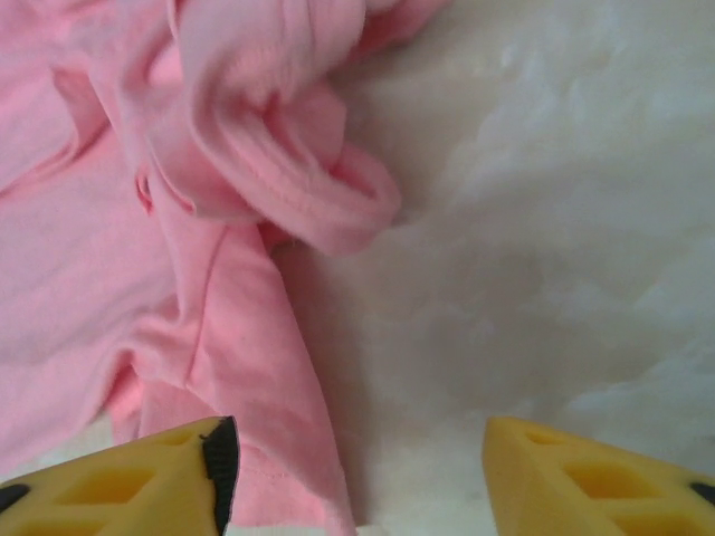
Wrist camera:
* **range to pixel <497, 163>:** 6 inches
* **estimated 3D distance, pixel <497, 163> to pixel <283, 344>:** 4 inches
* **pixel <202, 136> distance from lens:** 4 inches
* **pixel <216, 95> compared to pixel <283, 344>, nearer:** Pixel <216, 95>
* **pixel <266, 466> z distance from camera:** 6 inches
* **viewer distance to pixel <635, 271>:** 5 inches
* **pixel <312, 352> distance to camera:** 6 inches
